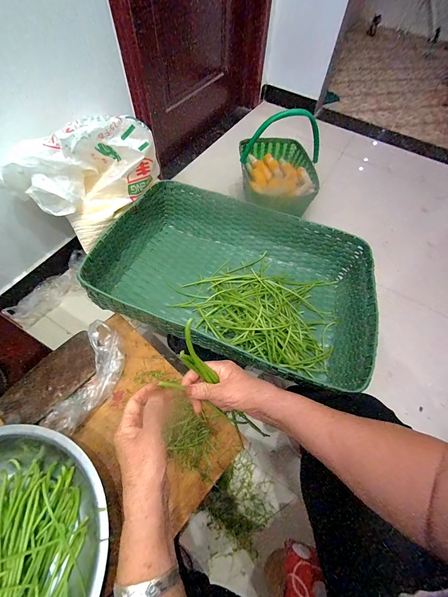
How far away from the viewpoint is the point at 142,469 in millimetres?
264

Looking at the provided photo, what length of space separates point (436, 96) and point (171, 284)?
206.4 cm

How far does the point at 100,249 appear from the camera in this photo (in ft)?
2.022

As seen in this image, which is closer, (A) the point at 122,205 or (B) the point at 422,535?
(B) the point at 422,535

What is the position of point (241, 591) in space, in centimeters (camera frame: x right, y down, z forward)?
(3.9, 63.1, 57.1)

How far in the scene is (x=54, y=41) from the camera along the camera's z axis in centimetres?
69.3

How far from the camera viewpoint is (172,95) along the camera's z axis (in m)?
1.122

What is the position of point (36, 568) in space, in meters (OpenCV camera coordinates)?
(-0.278, 0.401, 0.394)

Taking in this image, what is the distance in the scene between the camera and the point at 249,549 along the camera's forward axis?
0.614 meters

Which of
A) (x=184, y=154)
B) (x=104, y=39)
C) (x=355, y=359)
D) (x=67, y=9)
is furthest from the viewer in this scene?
(x=184, y=154)

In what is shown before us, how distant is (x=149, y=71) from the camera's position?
3.316 feet

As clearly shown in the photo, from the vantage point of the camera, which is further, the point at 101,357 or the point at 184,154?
the point at 184,154

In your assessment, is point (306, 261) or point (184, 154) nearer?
point (306, 261)

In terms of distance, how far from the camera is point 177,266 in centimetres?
76.5

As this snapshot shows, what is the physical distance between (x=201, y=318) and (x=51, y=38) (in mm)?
823

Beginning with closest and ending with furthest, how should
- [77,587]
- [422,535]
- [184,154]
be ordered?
1. [422,535]
2. [77,587]
3. [184,154]

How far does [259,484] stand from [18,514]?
0.520 m

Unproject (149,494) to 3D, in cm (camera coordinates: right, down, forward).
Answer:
(-7.3, 19.1, 25.8)

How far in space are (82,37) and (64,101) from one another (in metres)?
0.165

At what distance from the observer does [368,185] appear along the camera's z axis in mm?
1453

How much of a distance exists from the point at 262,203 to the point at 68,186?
64.6cm

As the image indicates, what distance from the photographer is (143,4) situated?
0.862 meters

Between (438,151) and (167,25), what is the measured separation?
131.1 cm
